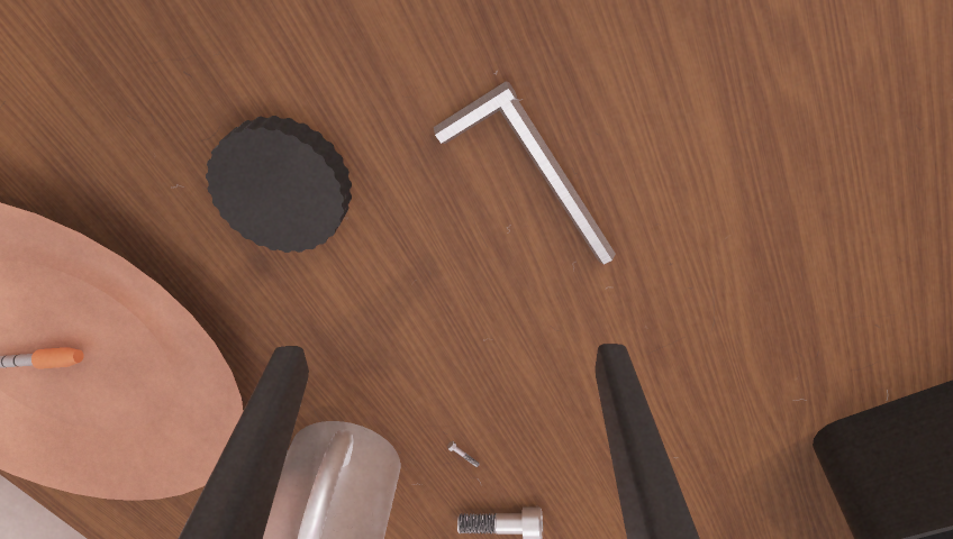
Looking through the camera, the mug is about 30.5 cm away.
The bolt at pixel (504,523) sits 35.4 cm from the camera.
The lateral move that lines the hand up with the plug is 21.8 cm left.
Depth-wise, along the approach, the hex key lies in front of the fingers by 11.3 cm.
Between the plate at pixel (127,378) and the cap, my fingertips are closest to the cap.
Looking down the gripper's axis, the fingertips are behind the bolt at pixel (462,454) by 11.5 cm.
